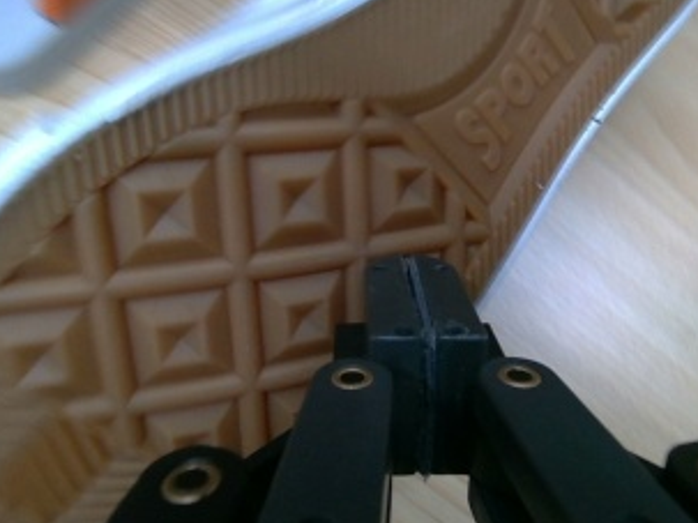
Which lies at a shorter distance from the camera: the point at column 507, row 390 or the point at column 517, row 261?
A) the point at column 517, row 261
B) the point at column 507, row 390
B
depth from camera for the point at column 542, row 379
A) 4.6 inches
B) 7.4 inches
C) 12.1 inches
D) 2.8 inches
D
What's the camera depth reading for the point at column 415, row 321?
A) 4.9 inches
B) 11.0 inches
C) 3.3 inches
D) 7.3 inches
C
